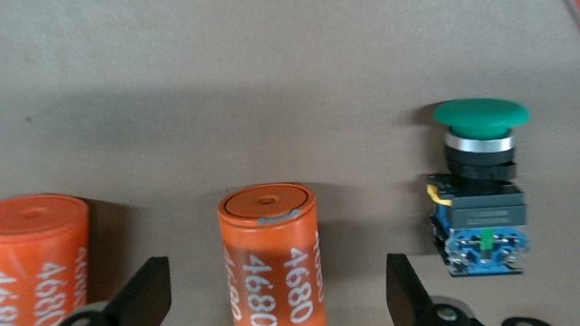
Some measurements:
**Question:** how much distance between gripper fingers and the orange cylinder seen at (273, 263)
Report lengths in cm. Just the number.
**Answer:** 1.1

